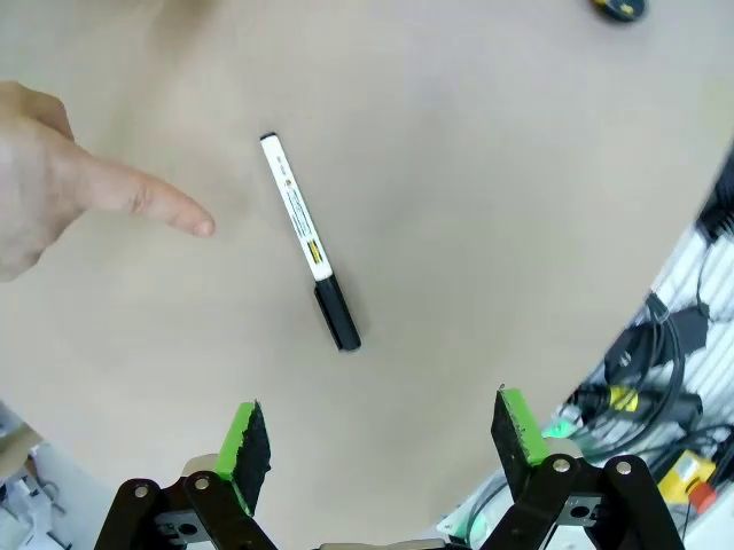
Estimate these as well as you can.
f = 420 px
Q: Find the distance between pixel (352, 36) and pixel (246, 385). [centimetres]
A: 23.9 centimetres.
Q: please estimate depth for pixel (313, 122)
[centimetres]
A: 22.2 centimetres.
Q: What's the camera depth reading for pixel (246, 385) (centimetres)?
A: 28.3 centimetres.
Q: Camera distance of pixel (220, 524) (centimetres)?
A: 8.1 centimetres.
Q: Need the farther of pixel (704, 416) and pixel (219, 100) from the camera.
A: Pixel (704, 416).
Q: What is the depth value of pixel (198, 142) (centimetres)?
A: 22.9 centimetres.
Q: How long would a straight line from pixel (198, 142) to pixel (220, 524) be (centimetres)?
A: 21.4 centimetres.
